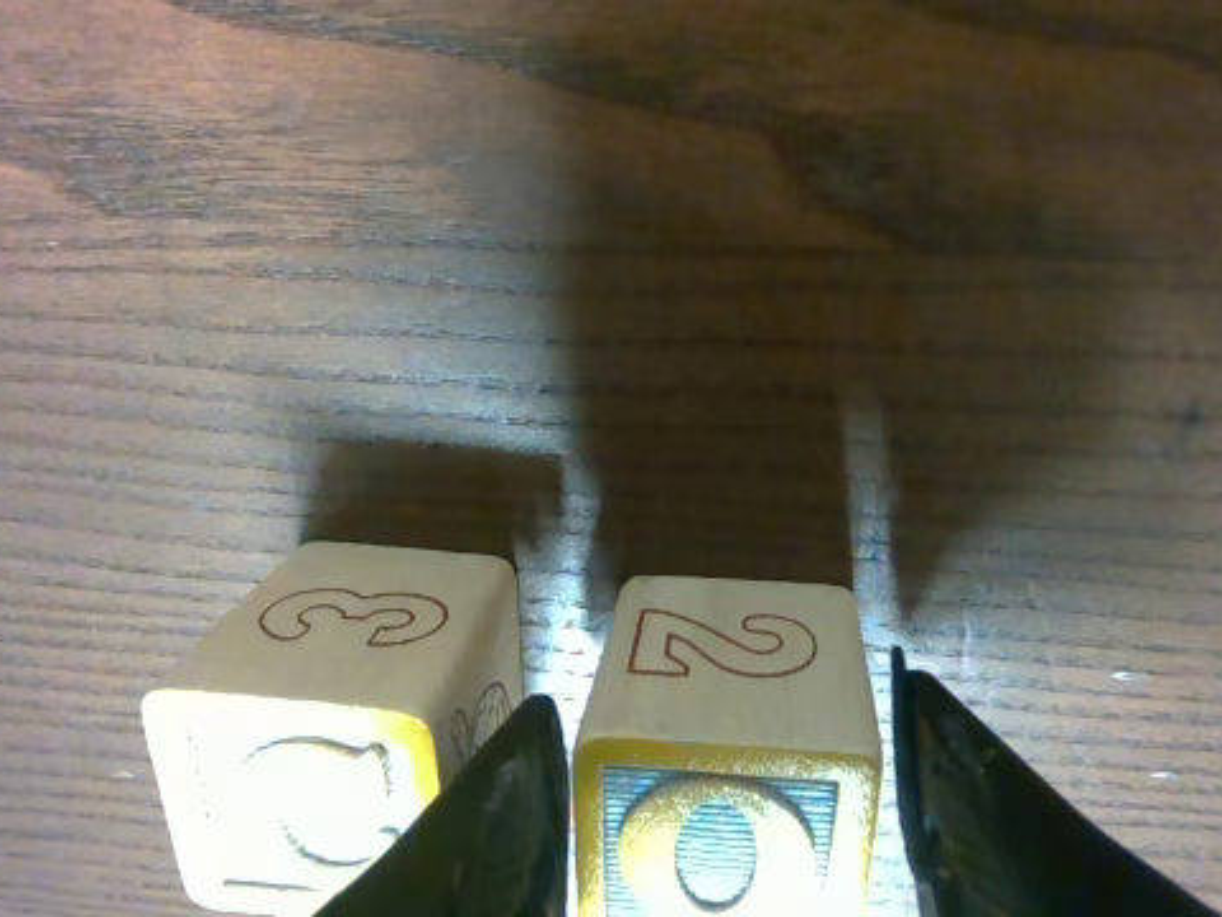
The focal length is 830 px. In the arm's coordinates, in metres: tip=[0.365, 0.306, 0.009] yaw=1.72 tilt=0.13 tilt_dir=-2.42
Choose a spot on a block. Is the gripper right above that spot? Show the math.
Block: pixel (344, 689)
Going straight down, the gripper lands at: (705, 758)
Error right in the image: about -0.034 m
Error up in the image: about 0.016 m
Image right, in the arm's axes = (cos(yaw), sin(yaw)) = (cos(1.72), sin(1.72)) = (-0.149, 0.989)
Image up, in the arm's axes = (-sin(yaw), cos(yaw)) = (-0.989, -0.149)
Move = error right * image right + error up * image up = -0.034 * (-0.149, 0.989) + 0.016 * (-0.989, -0.149) = (-0.011, -0.036) m
New position = tip + move = (0.365, 0.306) + (-0.011, -0.036) = (0.354, 0.270) m
Distance to move = sqrt((-0.011)^2 + (-0.036)^2) = 0.038 m
Lined up (within 0.02 m)? 0.038 >= 0.02, so no
